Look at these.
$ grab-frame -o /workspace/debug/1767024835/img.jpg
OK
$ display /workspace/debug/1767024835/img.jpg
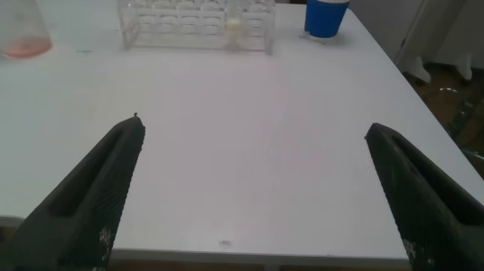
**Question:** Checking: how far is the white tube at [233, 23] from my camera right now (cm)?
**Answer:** 45.5 cm.

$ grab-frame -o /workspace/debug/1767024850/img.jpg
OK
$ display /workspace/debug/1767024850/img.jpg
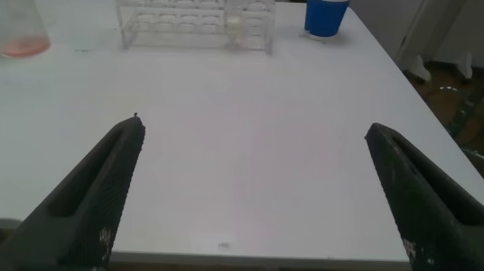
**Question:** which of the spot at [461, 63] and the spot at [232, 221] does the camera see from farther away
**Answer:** The spot at [461, 63].

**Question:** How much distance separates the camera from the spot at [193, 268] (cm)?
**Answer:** 24.4 cm.

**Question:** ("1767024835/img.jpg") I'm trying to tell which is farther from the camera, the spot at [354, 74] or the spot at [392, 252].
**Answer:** The spot at [354, 74].

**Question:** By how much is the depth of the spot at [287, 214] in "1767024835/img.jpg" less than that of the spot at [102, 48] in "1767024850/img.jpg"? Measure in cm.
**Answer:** 19.9 cm.

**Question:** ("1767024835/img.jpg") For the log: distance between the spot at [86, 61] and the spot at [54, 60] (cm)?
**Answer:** 4.8 cm.

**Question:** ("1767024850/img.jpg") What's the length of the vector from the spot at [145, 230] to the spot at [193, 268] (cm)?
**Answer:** 5.2 cm.

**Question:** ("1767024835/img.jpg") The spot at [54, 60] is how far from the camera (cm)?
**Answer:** 43.1 cm.

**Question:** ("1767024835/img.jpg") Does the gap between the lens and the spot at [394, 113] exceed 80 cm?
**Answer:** No.

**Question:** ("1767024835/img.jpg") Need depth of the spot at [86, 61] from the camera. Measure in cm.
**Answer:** 43.4 cm.

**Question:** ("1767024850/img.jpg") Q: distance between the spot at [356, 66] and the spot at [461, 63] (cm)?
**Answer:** 179.2 cm.

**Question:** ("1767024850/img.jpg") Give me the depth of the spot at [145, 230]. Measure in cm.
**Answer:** 24.1 cm.

